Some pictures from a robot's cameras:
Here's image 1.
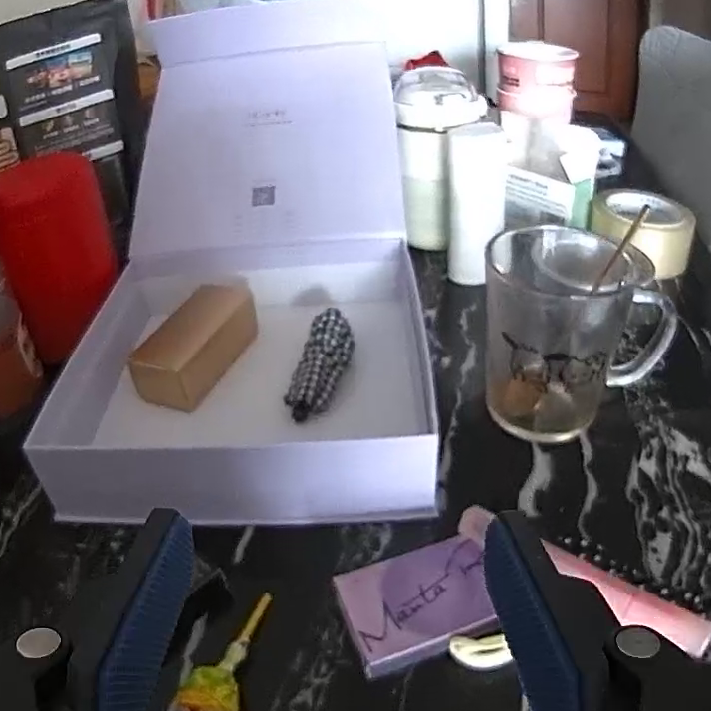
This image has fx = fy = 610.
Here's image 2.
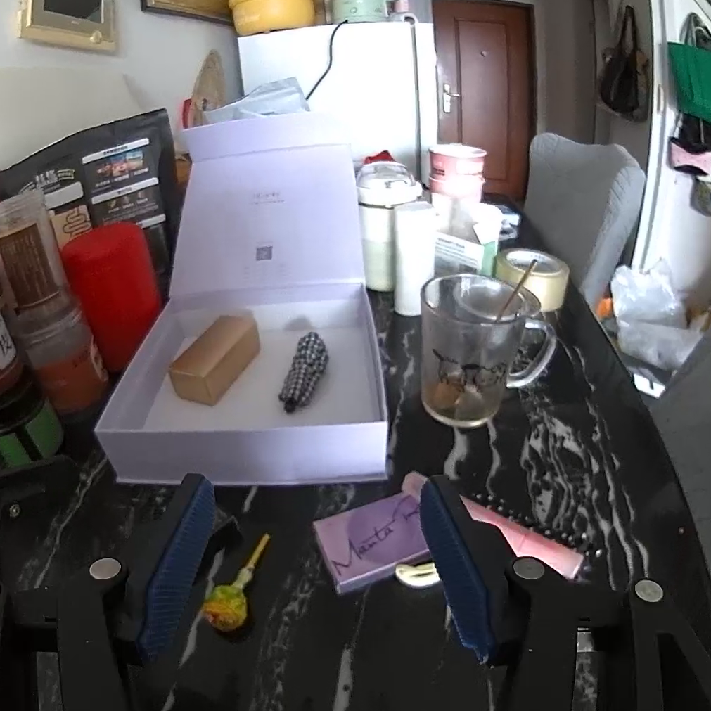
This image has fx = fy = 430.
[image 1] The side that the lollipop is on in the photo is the left.
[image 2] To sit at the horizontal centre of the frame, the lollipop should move right.
